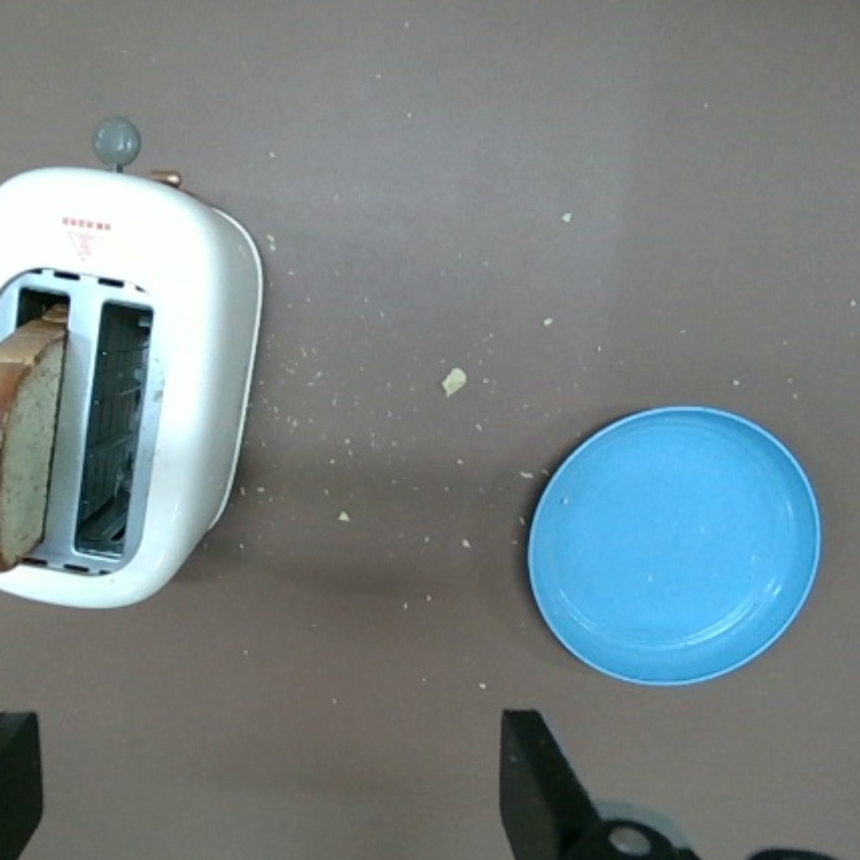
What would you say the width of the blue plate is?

0.19 m wide.

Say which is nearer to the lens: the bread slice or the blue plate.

Should be the bread slice.

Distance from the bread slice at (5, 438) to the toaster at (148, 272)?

approx 0.11 m

